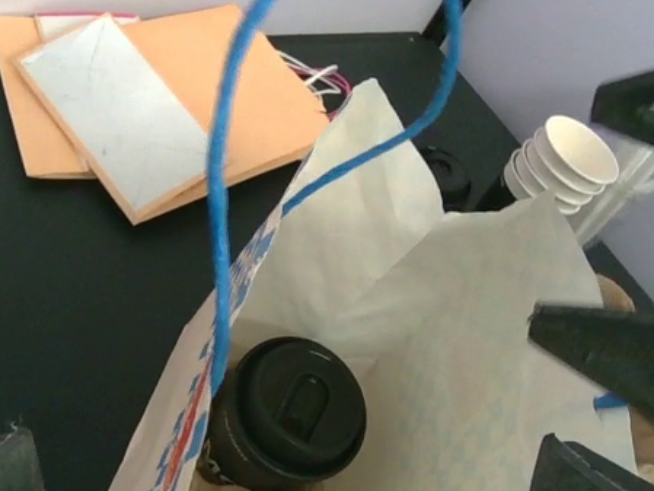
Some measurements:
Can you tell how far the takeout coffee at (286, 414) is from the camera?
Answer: 0.322 m
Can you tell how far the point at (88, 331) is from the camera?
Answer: 0.427 m
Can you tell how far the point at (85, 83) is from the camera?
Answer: 0.523 m
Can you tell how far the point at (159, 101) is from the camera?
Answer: 0.532 m
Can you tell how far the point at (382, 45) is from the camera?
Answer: 0.873 m
